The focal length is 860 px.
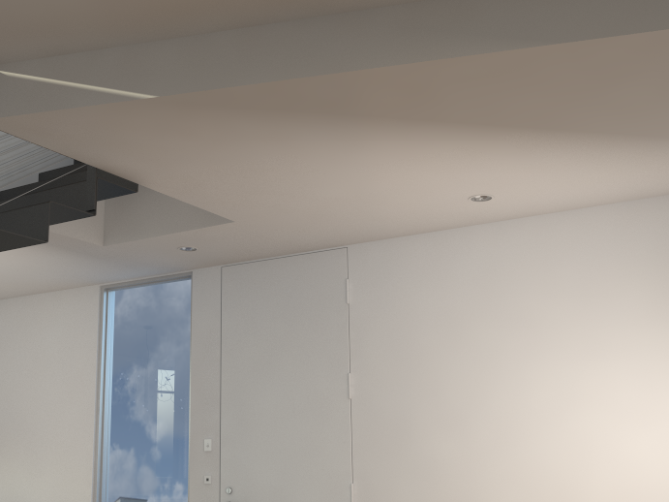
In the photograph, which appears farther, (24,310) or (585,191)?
(24,310)

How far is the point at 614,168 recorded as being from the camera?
3.71 m

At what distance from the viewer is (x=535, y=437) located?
4162 millimetres

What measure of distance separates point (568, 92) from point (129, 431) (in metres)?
3.75

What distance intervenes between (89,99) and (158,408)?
9.59ft

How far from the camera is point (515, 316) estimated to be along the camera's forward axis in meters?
4.34

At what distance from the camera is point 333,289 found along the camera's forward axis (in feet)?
16.0

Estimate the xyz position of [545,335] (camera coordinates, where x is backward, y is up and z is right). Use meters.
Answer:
(-4.25, -0.42, 1.04)

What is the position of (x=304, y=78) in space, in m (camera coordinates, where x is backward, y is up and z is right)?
(-2.78, 0.55, -0.10)

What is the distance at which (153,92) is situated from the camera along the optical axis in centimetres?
290

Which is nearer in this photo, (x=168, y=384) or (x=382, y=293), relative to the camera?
(x=382, y=293)

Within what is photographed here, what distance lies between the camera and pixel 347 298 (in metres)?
4.82

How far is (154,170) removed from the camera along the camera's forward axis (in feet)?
11.8

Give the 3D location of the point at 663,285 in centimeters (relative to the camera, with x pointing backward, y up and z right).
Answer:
(-402, -16, 153)

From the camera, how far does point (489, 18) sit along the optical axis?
267 cm

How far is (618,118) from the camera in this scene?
10.4 feet

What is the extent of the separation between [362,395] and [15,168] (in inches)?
85.5

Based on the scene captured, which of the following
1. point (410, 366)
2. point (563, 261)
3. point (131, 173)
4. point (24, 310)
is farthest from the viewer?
point (24, 310)

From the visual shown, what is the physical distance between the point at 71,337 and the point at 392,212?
8.95 ft

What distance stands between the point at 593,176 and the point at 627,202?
468 mm

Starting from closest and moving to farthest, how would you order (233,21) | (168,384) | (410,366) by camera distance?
(233,21) < (410,366) < (168,384)

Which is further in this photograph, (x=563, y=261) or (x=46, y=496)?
(x=46, y=496)

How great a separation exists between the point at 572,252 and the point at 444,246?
679 millimetres
